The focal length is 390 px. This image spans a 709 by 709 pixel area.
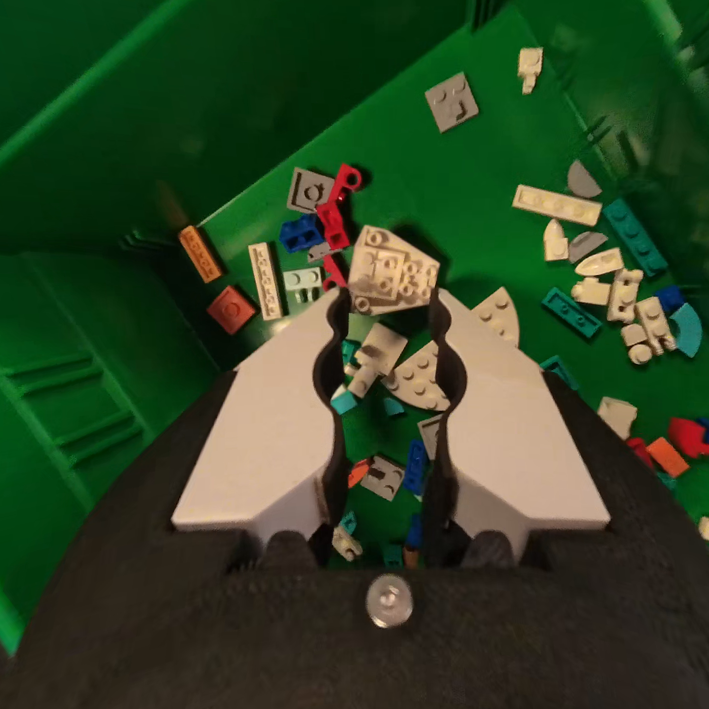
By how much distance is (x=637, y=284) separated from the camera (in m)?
0.14

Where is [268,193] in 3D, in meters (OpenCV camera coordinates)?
(-0.035, -0.069, 0.166)

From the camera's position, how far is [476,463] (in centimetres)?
7.2

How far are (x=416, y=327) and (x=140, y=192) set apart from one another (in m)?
0.11

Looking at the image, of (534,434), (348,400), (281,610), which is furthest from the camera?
(348,400)

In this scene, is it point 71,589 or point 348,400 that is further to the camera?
point 348,400

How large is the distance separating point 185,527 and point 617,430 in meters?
0.15

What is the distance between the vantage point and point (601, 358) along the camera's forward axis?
0.15 m

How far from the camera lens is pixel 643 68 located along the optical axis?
0.327ft

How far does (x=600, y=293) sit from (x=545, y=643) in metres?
0.13

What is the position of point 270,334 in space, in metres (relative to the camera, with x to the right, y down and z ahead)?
(-0.036, -0.010, 0.178)

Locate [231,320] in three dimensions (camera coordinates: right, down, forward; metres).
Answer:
(-0.052, -0.016, 0.177)

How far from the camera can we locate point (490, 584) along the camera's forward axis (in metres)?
0.05

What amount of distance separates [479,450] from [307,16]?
122mm

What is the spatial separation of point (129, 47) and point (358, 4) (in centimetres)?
6.4

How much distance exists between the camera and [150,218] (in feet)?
0.51

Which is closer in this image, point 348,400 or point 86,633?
point 86,633

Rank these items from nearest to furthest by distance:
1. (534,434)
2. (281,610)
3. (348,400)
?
1. (281,610)
2. (534,434)
3. (348,400)

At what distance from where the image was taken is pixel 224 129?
0.13m

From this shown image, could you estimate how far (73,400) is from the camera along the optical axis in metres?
0.13

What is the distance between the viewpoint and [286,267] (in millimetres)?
172

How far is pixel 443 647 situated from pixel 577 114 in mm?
171
